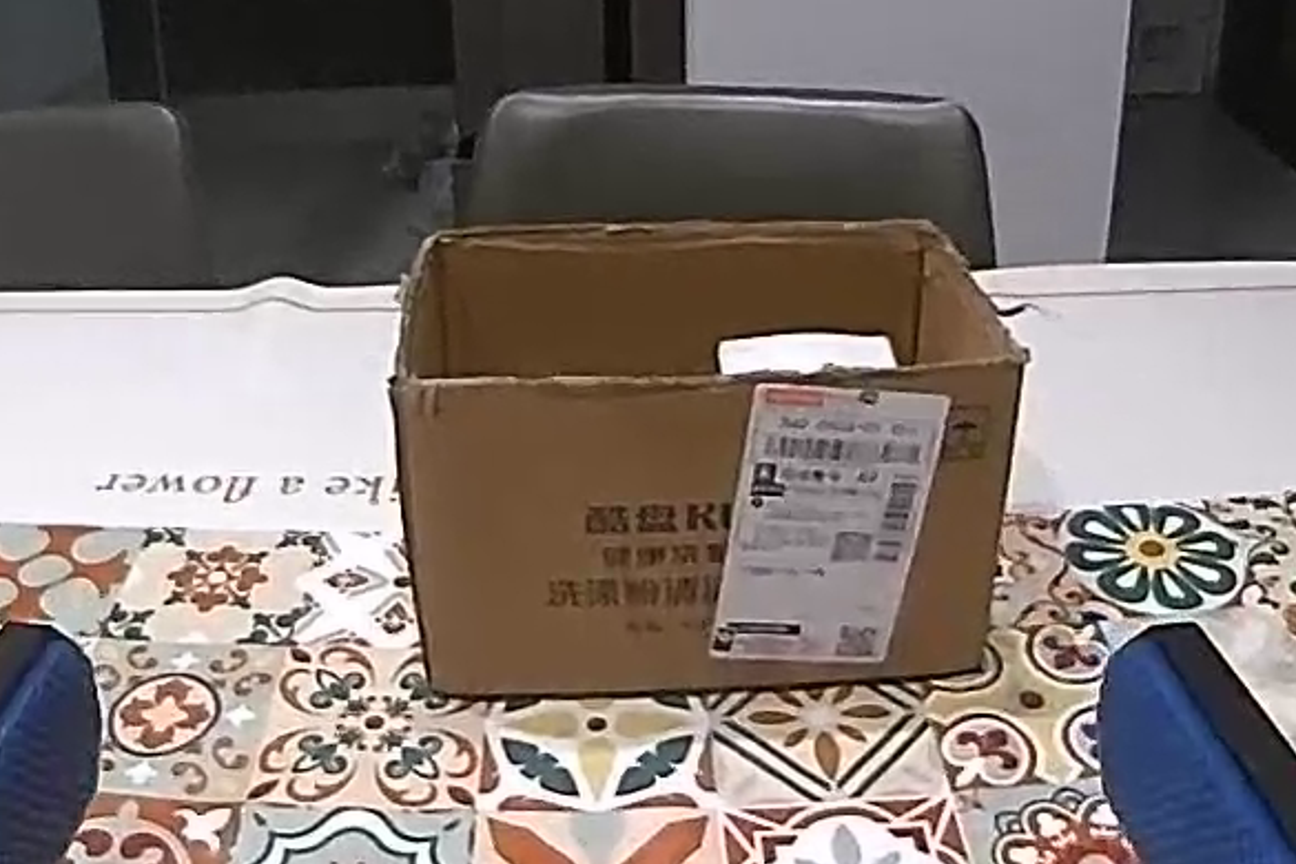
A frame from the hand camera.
The true width of the box at <570, 424> is two hundred thirty millimetres.
